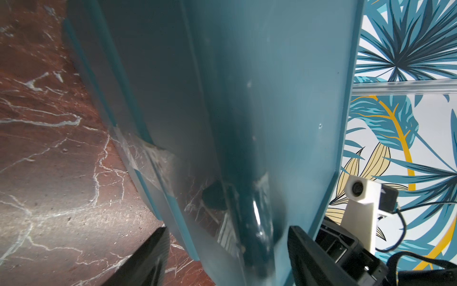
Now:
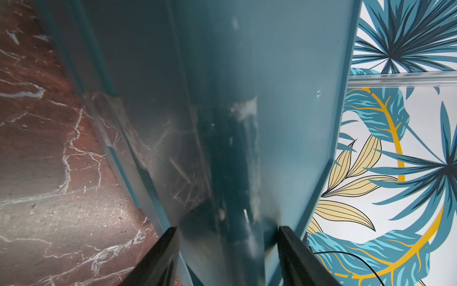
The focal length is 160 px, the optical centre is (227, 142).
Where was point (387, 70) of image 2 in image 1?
[394, 78]
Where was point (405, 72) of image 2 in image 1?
[412, 80]
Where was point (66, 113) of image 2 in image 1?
[97, 137]
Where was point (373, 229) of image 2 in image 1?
[384, 238]
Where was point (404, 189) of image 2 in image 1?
[414, 197]
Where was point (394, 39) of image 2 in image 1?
[400, 49]
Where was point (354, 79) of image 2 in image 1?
[360, 87]
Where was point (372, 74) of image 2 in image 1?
[379, 81]
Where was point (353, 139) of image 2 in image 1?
[361, 147]
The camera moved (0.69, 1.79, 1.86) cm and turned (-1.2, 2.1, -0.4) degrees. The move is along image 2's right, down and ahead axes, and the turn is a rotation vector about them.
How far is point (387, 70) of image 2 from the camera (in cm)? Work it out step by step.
In image 1: (394, 78)
Lens distortion: small
With the camera's turn undone = (394, 78) rotated by (1.2, -2.1, 0.4) degrees = (384, 78)
Shift in y = 78 - 70 = 8 px, too small to triangulate
Depth by eye ≈ 57.0 cm
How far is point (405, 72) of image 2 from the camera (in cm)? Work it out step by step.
In image 1: (412, 80)
Lens distortion: small, but non-square pixels can throw off triangulation
Depth by eye ≈ 55.5 cm
